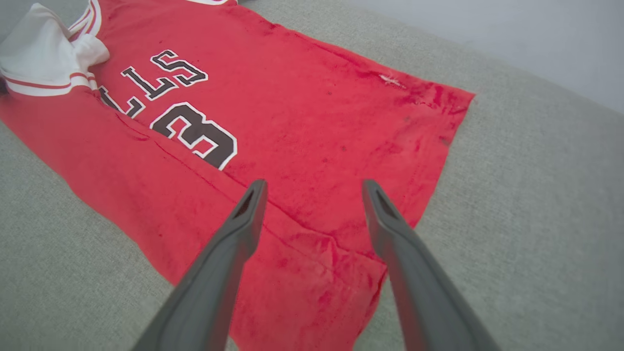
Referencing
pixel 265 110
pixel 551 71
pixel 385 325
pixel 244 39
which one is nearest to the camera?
pixel 385 325

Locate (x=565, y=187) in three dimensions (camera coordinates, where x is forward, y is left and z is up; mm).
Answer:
(189, -214, -14)

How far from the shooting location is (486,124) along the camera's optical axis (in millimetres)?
215

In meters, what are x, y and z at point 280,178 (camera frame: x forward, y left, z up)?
(0.183, 0.023, -0.005)

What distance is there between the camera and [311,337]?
0.143 m

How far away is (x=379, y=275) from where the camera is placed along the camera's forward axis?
0.155 m

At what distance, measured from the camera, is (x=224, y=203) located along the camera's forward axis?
175 mm

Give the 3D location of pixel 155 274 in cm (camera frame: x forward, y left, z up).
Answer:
(16.1, 10.7, -7.1)

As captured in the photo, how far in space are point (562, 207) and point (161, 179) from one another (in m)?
0.319

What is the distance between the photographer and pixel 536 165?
197mm

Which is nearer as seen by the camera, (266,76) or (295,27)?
(266,76)

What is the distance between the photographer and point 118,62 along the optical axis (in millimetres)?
244

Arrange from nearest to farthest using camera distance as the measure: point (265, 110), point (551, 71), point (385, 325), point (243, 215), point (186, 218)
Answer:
point (243, 215) < point (385, 325) < point (186, 218) < point (265, 110) < point (551, 71)

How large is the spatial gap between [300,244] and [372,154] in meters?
0.091

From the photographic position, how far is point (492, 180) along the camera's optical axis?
0.189 meters

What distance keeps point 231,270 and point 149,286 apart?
0.134 metres

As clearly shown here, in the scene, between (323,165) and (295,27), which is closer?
(323,165)

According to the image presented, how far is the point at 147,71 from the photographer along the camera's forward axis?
0.235 m

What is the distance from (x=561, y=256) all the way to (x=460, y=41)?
0.400 metres

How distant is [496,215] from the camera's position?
176 mm

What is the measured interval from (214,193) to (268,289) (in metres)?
0.079

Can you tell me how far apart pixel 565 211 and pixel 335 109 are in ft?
0.673

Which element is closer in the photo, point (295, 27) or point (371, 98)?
point (371, 98)
